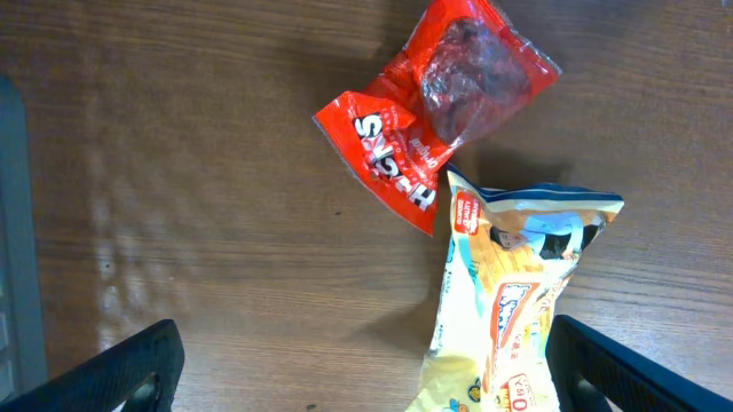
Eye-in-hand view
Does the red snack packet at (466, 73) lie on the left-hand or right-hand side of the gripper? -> right
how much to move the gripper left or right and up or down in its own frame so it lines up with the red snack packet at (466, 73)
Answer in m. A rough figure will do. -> right by 0.06; up by 0.04
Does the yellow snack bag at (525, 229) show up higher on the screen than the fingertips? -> yes
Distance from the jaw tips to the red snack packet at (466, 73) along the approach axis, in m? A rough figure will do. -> 0.19
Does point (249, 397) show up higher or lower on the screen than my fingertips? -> lower
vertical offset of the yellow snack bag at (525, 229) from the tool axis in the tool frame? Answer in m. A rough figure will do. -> down by 0.05
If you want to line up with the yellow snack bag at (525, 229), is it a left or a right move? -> right
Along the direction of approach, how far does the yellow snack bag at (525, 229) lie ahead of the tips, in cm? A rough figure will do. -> 14
